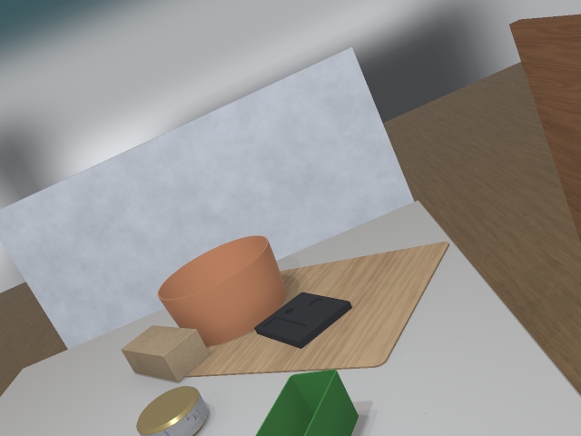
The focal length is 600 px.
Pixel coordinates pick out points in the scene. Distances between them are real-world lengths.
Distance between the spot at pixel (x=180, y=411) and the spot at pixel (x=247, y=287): 23.5 centimetres
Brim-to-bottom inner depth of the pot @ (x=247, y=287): 9.0 centimetres
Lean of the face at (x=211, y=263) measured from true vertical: 5°
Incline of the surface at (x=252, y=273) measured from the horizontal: 86°
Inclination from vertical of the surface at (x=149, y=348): 89°
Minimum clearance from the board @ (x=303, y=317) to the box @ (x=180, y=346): 7.8 centimetres
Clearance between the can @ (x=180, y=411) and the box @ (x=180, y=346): 7.7 centimetres
